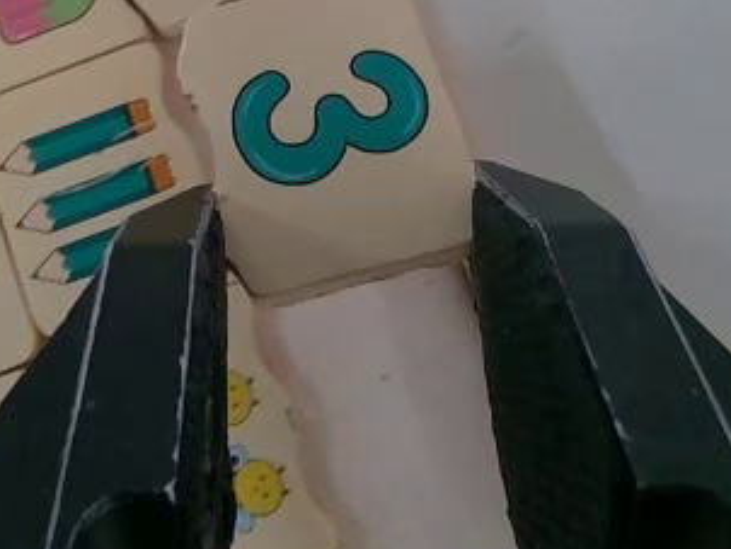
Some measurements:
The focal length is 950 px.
Q: How far is point (611,475) from where the picture was taken?
A: 67 millimetres
Q: From this vantage point, how far off is point (335,303)?
A: 125 millimetres
Q: Estimate depth: point (502,267).
A: 90 millimetres
Q: the camera and point (180,97) more than 200 millimetres apart? Yes or no?
A: No
Q: What's the length of the vector from point (180,97) to point (335,303)?
A: 35 millimetres
Q: What is the distance between the camera and point (219,37)?
A: 103 millimetres
